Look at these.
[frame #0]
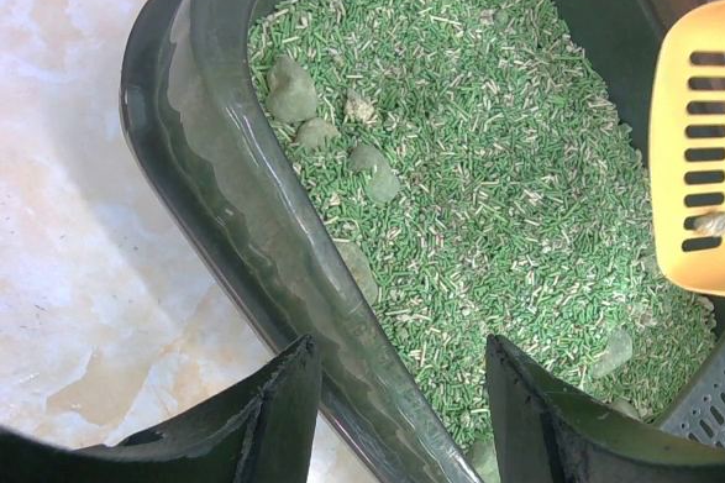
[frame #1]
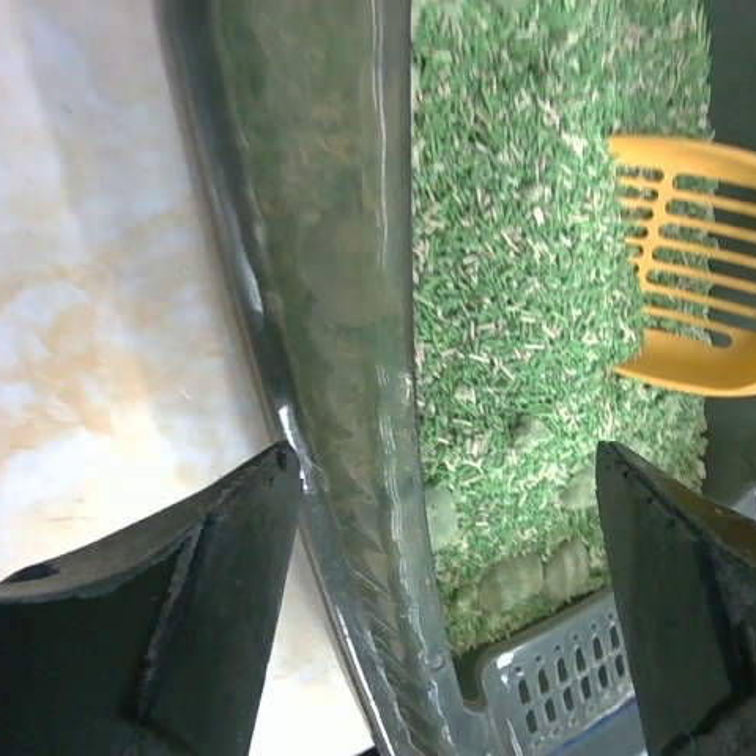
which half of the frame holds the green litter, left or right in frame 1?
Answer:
right
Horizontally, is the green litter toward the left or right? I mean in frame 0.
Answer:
right
